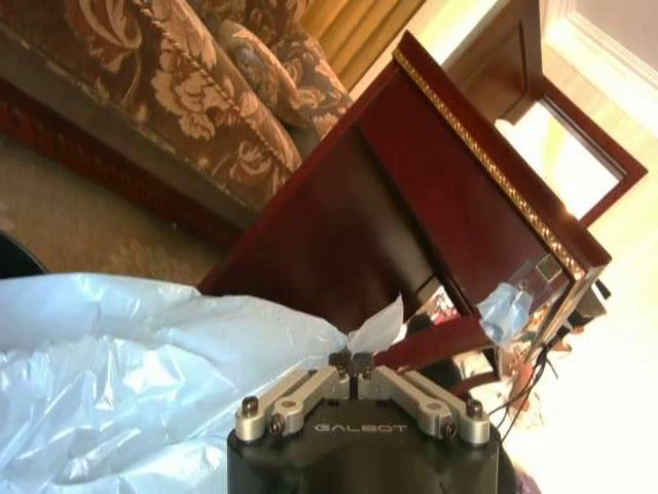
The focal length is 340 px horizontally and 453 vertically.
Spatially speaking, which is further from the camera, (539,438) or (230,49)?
(539,438)

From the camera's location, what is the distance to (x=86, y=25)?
2.024 ft

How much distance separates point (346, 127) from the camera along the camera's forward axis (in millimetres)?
705

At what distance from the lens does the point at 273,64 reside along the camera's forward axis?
1167 millimetres

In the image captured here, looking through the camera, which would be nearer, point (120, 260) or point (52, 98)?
point (52, 98)

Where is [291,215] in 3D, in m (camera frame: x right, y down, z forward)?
(-0.094, -0.059, 0.746)

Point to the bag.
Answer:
(135,382)

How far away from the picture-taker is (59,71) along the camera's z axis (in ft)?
2.057

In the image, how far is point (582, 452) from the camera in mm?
2245

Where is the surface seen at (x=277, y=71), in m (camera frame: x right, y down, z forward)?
(-0.199, -0.473, 1.175)

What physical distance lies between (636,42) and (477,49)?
1216mm

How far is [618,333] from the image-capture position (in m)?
2.285

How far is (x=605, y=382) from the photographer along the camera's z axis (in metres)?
2.264

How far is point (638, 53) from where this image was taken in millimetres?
2456

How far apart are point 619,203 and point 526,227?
2637mm

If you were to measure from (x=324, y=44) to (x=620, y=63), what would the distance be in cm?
236.0

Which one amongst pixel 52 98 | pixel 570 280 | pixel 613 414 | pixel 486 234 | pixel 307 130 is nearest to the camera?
pixel 570 280

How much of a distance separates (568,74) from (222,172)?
304.7 cm
